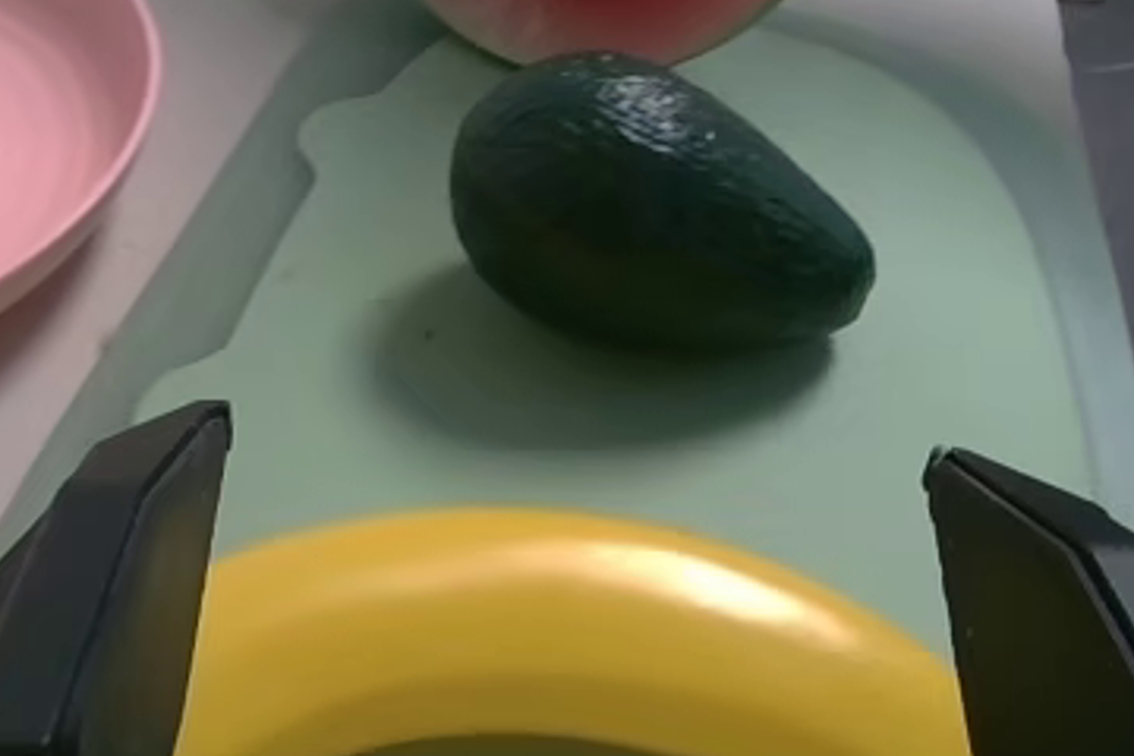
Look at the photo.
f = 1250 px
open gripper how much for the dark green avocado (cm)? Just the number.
5.3
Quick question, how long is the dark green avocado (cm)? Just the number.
9.1
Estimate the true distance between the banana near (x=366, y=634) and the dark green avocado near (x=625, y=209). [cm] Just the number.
9.9
